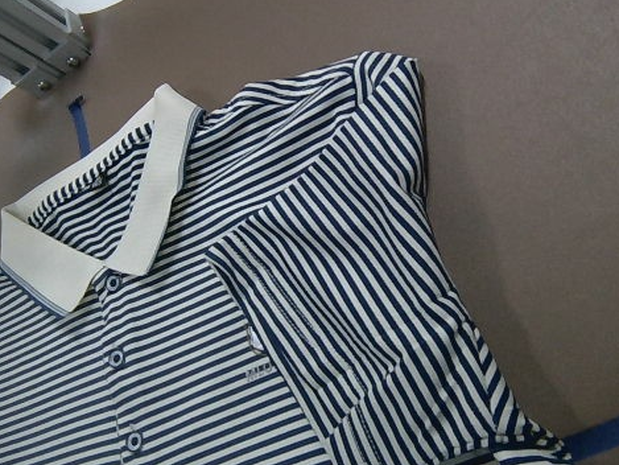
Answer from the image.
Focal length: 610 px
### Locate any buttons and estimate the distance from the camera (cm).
x=114, y=358, 37.0 centimeters

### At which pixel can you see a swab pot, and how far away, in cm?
no swab pot visible

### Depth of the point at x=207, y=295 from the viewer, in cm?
35.9

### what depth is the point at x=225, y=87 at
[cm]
40.0

